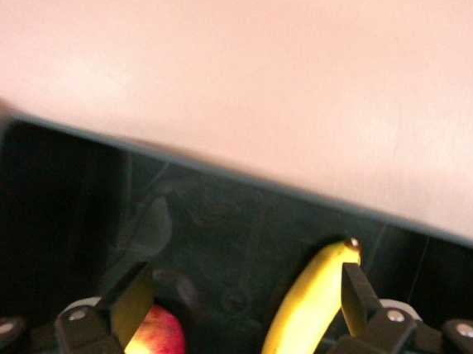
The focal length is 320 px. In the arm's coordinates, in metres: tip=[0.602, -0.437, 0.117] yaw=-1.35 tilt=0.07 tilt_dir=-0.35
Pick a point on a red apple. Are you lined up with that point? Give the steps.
Red apple: pixel (156, 332)
Spot straight below the gripper: (251, 227)
Gap right in the image ≈ -0.070 m
Gap up in the image ≈ -0.066 m
Image right, in the arm's axes = (cos(yaw), sin(yaw)) = (cos(-1.35), sin(-1.35)) = (0.219, -0.976)
Image up, in the arm's axes = (-sin(yaw), cos(yaw)) = (0.976, 0.219)
Move = gap right × image right + gap up × image up = -0.070 × (0.219, -0.976) + (-0.066) × (0.976, 0.219) = (-0.080, 0.054) m
New position = tip + move = (0.602, -0.437) + (-0.080, 0.054) = (0.522, -0.383) m
Distance to move = √((-0.080)² + 0.054²) = 0.097 m
Lined up (within 0.02 m)? 0.097 ≥ 0.02, so no
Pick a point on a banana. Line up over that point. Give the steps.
Banana: pixel (311, 304)
Spot straight below the gripper: (251, 227)
Gap right in the image ≈ 0.046 m
Gap up in the image ≈ -0.052 m
Image right, in the arm's axes = (cos(yaw), sin(yaw)) = (cos(-1.35), sin(-1.35)) = (0.219, -0.976)
Image up, in the arm's axes = (-sin(yaw), cos(yaw)) = (0.976, 0.219)
Move = gap right × image right + gap up × image up = 0.046 × (0.219, -0.976) + (-0.052) × (0.976, 0.219) = (-0.041, -0.056) m
New position = tip + move = (0.602, -0.437) + (-0.041, -0.056) = (0.561, -0.493) m
Distance to move = √((-0.041)² + (-0.056)²) = 0.069 m
Already lined up (within 0.02 m)? 0.069 ≥ 0.02, so no
